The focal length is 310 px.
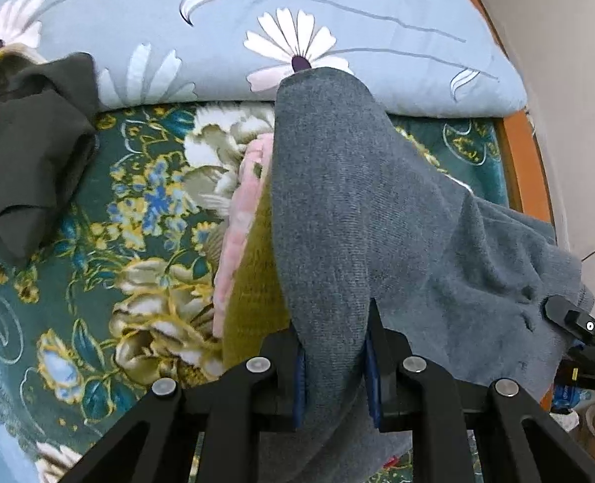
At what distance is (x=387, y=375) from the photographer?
0.076 meters

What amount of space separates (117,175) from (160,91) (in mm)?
103

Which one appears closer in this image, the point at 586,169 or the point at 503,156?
the point at 503,156

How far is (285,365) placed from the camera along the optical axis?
8.5 centimetres

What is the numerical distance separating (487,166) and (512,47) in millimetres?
1538

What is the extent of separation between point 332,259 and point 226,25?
1.134 feet

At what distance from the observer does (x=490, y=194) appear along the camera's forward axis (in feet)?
1.419

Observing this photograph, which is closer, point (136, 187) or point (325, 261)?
point (325, 261)

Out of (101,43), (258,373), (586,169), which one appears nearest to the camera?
(258,373)

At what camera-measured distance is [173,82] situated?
0.282m

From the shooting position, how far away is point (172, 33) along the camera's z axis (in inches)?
10.70

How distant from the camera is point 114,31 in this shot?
9.71 inches

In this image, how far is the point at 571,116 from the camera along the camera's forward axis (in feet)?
3.080

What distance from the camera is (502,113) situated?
413 mm

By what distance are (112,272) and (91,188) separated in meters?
0.096

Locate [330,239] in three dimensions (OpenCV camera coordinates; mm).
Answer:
(11, -1, 102)

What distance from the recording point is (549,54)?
94.7 cm

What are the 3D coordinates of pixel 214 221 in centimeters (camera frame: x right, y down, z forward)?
(-8.9, -2.1, 32.0)

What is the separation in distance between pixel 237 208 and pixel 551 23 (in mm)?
1849

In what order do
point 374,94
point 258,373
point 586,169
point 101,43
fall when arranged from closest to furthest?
point 258,373 < point 101,43 < point 374,94 < point 586,169

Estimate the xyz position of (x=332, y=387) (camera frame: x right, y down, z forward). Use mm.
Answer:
(11, 50, 96)

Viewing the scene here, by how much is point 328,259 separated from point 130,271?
0.886ft

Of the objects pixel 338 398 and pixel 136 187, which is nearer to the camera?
pixel 338 398
